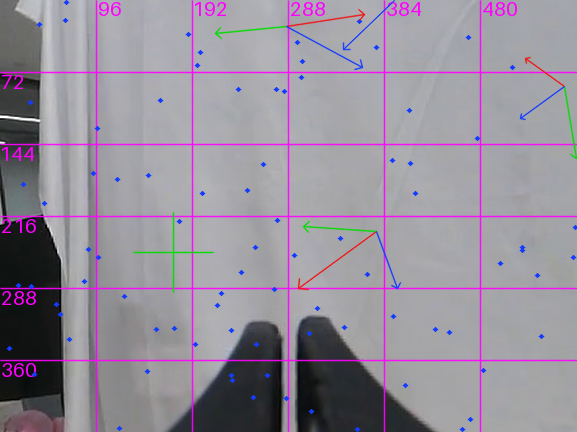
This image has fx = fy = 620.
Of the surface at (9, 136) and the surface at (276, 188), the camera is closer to the surface at (276, 188).
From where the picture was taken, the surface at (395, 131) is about 0.763 m away.
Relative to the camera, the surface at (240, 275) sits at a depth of 0.842 m.
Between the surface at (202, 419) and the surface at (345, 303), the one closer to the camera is the surface at (202, 419).
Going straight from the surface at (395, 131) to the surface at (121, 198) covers 0.392 m.
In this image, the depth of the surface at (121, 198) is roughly 0.879 m.
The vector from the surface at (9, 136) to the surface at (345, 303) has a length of 4.591 m.
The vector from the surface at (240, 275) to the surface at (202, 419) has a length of 0.766 m.
